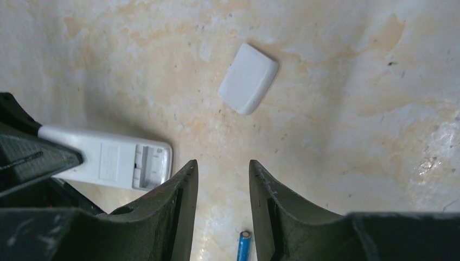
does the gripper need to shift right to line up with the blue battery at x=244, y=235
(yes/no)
yes
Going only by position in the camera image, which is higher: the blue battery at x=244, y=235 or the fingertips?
the fingertips
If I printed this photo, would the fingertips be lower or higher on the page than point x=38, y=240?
higher
